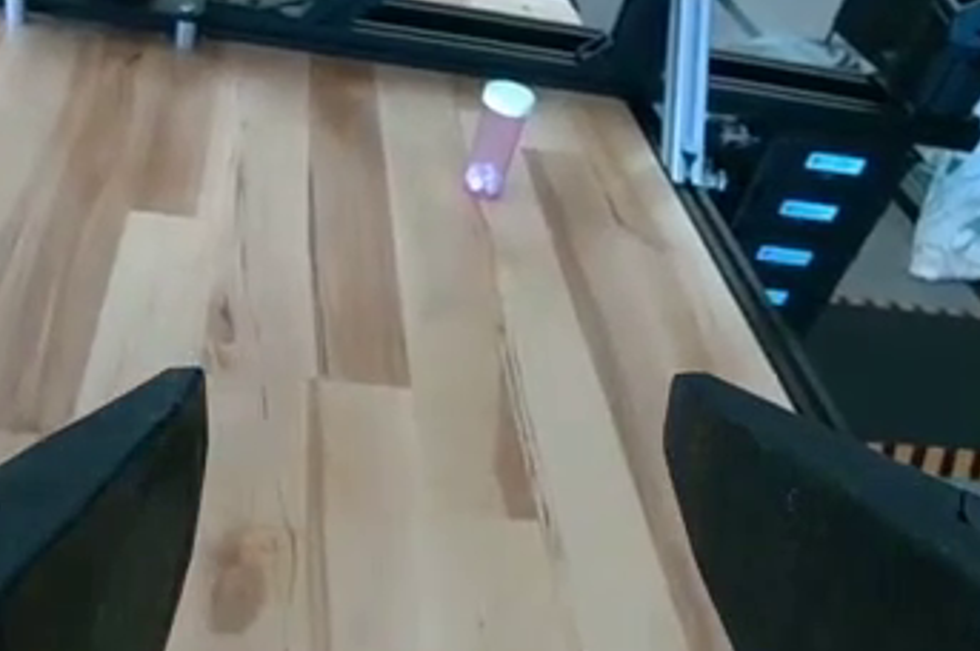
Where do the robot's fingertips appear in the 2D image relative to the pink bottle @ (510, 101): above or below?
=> In the 2D image, the robot's fingertips are below the pink bottle @ (510, 101).
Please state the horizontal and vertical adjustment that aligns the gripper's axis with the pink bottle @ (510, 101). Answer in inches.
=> It's 2.4 in right and 1.4 in down.
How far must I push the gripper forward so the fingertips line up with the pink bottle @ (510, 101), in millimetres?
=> Roughly 394 mm ahead of the tips.
